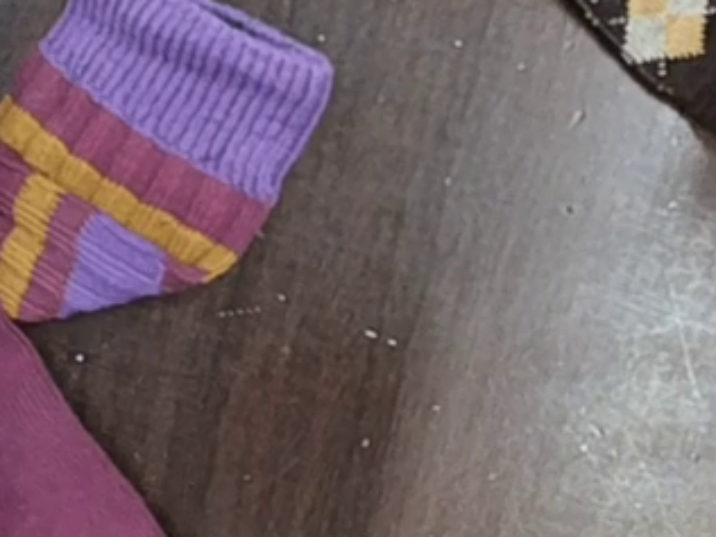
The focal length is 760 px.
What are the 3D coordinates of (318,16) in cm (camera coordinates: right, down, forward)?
(-1.1, -6.7, 19.7)

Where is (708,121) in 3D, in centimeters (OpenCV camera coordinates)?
(9.5, -4.0, 19.0)

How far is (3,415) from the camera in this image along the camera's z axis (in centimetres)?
18.8

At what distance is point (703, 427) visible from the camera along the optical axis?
19.4 cm

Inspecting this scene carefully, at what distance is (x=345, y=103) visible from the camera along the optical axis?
0.645 feet

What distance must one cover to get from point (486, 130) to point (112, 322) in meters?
0.112

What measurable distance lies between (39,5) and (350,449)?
0.497ft

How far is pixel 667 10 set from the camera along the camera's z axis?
18.6 cm

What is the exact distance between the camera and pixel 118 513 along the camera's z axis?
19.2 cm

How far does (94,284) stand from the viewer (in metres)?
0.187

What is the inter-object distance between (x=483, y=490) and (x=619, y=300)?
0.062 metres

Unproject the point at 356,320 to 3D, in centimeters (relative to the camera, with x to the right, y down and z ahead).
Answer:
(0.0, 1.3, 19.7)

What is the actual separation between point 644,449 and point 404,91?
0.117m

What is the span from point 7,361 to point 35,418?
0.016 meters

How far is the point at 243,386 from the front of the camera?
0.197 m

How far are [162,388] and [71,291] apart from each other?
1.38 inches

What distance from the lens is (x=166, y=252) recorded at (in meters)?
0.185

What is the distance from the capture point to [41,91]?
0.193 metres
